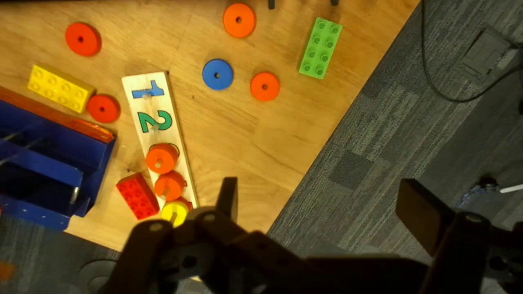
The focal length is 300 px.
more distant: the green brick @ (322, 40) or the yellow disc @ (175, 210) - the yellow disc
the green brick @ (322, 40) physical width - 3 cm
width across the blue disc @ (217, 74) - 4 cm
